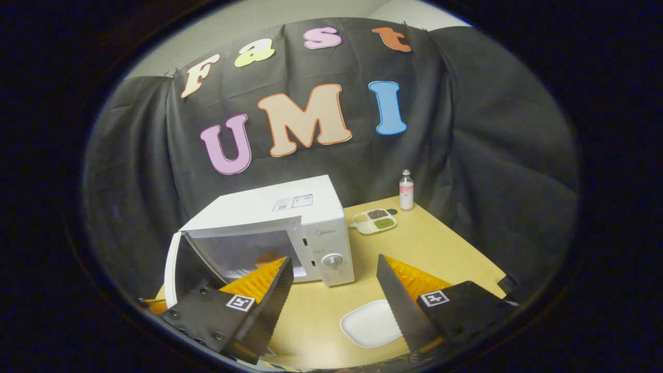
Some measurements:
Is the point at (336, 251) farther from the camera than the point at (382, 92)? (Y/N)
N

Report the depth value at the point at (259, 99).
It's roughly 56.8 centimetres from the lens.

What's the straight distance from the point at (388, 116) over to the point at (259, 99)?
Somewhere around 57.9 centimetres.

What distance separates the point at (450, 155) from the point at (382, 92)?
Just about 54.1 centimetres.

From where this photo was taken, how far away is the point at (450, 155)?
The point at (450, 155) sits about 74.2 centimetres away.

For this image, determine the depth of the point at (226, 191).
Approximately 72.6 centimetres.

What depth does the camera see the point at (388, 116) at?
It's 64.4 centimetres away.

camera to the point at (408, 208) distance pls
Maybe 66.0 centimetres.

